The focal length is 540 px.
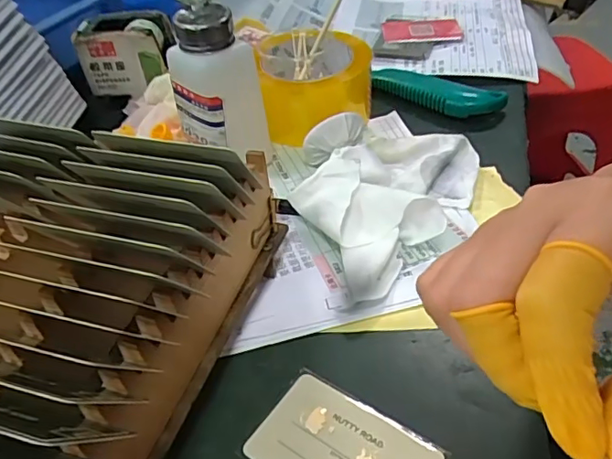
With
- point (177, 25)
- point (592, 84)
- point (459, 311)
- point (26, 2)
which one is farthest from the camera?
point (592, 84)

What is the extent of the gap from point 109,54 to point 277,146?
0.179 metres

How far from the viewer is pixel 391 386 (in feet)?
0.941

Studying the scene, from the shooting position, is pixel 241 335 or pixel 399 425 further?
pixel 241 335

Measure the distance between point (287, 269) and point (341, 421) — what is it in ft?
0.372

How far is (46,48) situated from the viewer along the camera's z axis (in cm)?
44.2

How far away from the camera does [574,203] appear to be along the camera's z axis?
0.169m

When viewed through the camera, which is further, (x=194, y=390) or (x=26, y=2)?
(x=26, y=2)

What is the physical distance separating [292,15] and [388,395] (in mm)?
450

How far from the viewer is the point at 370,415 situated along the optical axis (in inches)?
10.76

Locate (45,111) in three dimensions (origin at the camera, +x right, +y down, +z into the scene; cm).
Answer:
(-23.2, -10.6, 48.5)

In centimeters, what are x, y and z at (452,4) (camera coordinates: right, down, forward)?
(17.3, -26.6, 63.3)

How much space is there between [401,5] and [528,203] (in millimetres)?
547

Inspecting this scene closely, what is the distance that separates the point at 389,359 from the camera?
11.85 inches

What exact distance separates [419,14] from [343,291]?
1.372 ft

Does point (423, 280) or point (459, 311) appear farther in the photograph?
point (423, 280)

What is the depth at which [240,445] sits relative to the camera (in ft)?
0.881

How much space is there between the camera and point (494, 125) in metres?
0.474

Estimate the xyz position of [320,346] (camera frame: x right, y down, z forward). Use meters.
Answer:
(0.009, 0.067, 0.312)

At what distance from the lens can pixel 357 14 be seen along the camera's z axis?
65.2 centimetres

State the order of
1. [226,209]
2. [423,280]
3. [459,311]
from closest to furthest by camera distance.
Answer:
[459,311], [423,280], [226,209]

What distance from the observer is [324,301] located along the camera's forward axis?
33.2cm
